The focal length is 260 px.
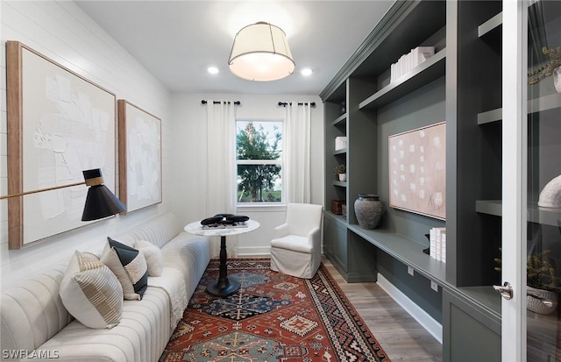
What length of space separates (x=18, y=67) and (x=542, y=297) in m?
2.81

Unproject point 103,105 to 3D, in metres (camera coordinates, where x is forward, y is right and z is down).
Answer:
(2.36, -1.60, -0.68)

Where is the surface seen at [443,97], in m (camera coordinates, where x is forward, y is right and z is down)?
(2.08, 1.31, -0.67)

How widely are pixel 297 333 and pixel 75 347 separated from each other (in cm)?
154

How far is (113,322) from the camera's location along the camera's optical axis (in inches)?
60.4

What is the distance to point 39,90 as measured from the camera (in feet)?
5.42

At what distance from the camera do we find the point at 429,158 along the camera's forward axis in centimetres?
225

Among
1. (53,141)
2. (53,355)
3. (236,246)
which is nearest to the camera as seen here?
(53,355)

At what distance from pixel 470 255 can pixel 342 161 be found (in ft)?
9.63

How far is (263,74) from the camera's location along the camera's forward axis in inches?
94.4

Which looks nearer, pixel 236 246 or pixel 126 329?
pixel 126 329

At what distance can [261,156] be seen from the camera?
4.52 metres

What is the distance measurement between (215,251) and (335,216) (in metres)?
2.00

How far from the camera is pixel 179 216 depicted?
4.35 meters

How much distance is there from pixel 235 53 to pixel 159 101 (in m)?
2.21

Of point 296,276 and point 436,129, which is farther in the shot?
point 296,276

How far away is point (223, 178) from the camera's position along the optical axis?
14.0 feet

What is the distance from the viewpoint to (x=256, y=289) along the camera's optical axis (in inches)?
120

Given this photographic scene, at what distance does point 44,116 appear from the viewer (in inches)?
66.2

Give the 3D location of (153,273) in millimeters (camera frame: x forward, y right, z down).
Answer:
(2289, -1115, 810)

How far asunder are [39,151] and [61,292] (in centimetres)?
88

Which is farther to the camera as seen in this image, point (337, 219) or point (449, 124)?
point (337, 219)

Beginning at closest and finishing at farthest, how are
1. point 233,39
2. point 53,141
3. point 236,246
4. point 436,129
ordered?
point 53,141 → point 436,129 → point 233,39 → point 236,246
